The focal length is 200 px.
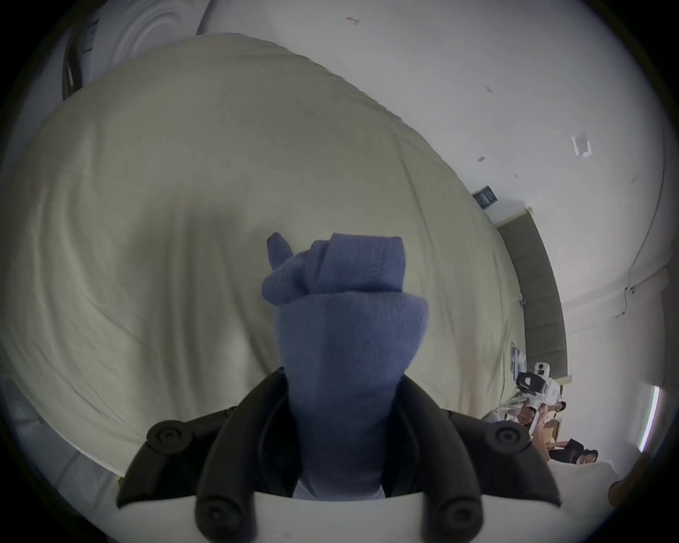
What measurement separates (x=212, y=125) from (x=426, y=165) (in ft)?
2.126

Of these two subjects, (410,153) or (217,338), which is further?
(410,153)

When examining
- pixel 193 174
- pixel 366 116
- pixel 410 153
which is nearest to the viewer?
pixel 193 174

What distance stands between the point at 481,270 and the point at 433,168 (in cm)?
41.6

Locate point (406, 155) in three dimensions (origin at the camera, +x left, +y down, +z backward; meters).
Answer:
(-0.202, -0.353, -0.519)

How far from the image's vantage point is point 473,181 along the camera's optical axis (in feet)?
3.324

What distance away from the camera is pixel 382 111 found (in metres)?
0.601

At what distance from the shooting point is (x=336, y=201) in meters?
0.281

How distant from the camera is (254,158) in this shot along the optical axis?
0.222 meters

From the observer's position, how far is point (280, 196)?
0.751ft

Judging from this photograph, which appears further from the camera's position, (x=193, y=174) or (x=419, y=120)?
(x=419, y=120)

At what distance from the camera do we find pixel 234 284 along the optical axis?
0.567ft

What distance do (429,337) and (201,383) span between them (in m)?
0.327

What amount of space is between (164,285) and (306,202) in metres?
0.190

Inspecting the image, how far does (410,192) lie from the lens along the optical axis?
1.404 ft

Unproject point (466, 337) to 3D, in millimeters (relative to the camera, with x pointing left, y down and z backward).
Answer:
(-298, 152, -396)

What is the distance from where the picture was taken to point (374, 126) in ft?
1.547

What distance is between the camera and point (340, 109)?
1.317 feet

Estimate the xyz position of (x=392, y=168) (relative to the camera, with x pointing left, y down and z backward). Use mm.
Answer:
(-122, -242, -420)

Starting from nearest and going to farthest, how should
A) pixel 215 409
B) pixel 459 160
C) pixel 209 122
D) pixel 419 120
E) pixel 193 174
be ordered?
pixel 215 409
pixel 193 174
pixel 209 122
pixel 419 120
pixel 459 160

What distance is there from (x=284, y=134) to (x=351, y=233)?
7.79 inches

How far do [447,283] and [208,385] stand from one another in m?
0.441

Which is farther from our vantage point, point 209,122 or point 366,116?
point 366,116
